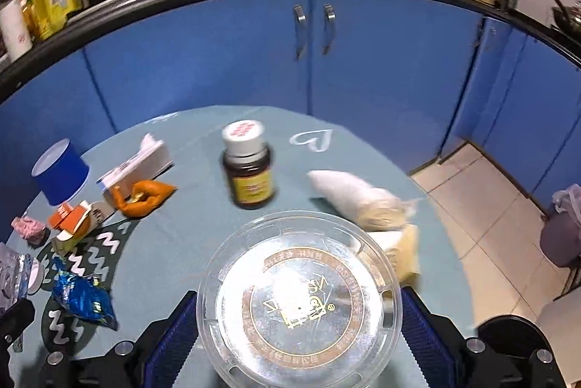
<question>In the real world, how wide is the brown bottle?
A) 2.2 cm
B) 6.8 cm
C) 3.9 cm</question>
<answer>C</answer>
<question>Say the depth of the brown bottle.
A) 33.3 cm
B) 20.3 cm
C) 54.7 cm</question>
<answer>B</answer>
